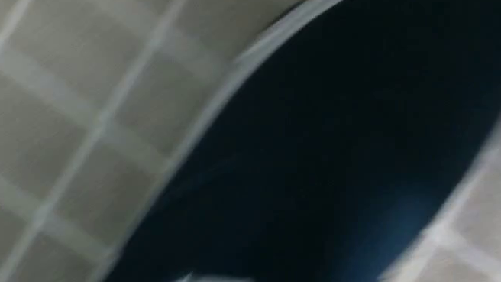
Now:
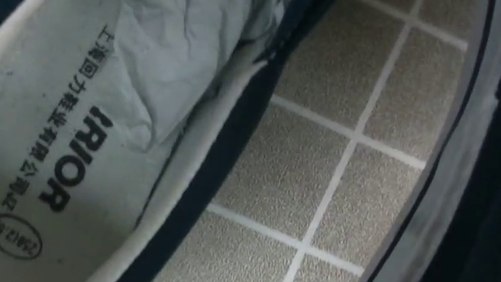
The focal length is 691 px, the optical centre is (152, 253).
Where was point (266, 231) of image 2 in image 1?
out of view
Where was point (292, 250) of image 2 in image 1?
out of view
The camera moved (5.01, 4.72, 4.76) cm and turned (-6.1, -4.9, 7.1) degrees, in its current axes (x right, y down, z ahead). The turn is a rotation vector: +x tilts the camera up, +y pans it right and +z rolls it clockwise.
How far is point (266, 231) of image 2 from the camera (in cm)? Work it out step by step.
In image 1: out of view, so can't triangulate
Estimated depth ~ 22.9 cm
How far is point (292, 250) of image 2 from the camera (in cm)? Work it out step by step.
In image 1: out of view, so can't triangulate
Estimated depth ~ 23.1 cm
